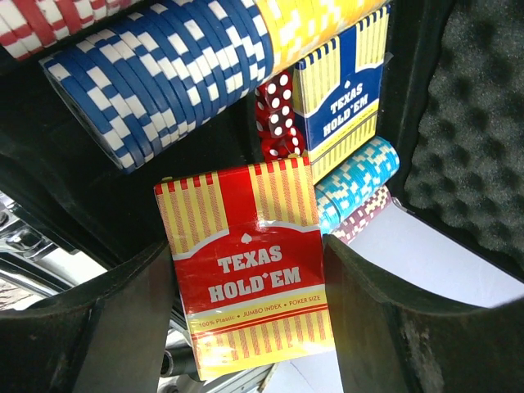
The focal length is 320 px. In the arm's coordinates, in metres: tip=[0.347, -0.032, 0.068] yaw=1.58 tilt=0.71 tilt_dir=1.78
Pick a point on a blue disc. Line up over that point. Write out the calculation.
Blue disc: at (83, 106)
Where the gripper would land: (251, 240)
Gap right in the image ≈ -0.043 m
Gap up in the image ≈ 0.077 m
Image right, in the arm's axes = (cos(yaw), sin(yaw)) = (cos(1.58), sin(1.58)) = (-0.009, 1.000)
Image up, in the arm's axes = (-sin(yaw), cos(yaw)) = (-1.000, -0.009)
Move = gap right × image right + gap up × image up = -0.043 × (-0.009, 1.000) + 0.077 × (-1.000, -0.009) = (-0.077, -0.044) m
Goal = tip + move = (0.347, -0.032) + (-0.077, -0.044) = (0.270, -0.076) m
Distance to move = √((-0.077)² + (-0.044)²) = 0.089 m
Lined up before moving (within 0.02 m)? 0.089 ≥ 0.02, so no
